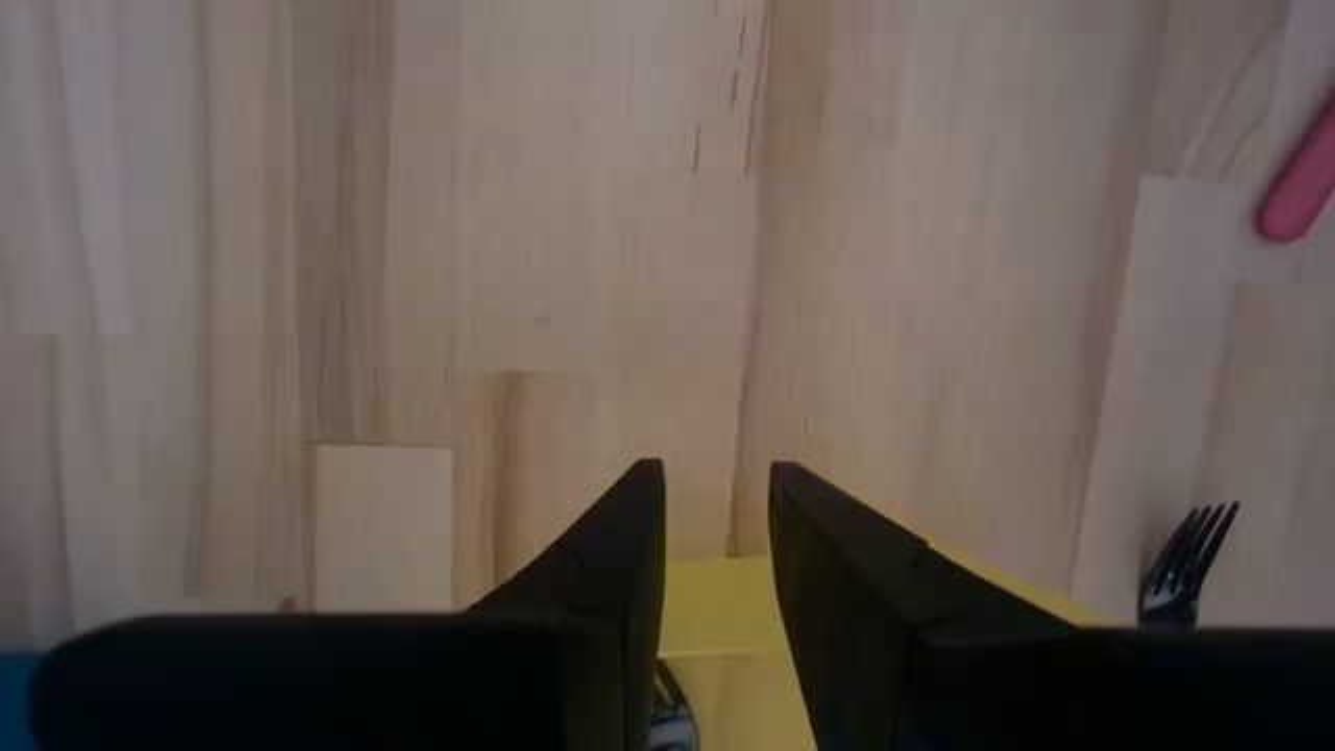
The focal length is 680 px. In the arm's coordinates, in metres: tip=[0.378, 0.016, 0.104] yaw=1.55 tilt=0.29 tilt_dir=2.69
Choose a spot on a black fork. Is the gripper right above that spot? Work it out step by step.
Black fork: at (1175, 580)
Where the gripper would land: (662, 409)
Error right in the picture ≈ 0.204 m
Error up in the picture ≈ -0.075 m
Picture right, in the arm's axes = (cos(yaw), sin(yaw)) = (cos(1.55), sin(1.55)) = (0.021, 1.000)
Picture up, in the arm's axes = (-sin(yaw), cos(yaw)) = (-1.000, 0.021)
Move = error right × picture right + error up × picture up = 0.204 × (0.021, 1.000) + (-0.075) × (-1.000, 0.021) = (0.079, 0.202) m
Goal = tip + move = (0.378, 0.016) + (0.079, 0.202) = (0.457, 0.218) m
Distance to move = √(0.079² + 0.202²) = 0.217 m
Lined up (within 0.02 m)? 0.217 ≥ 0.02, so no
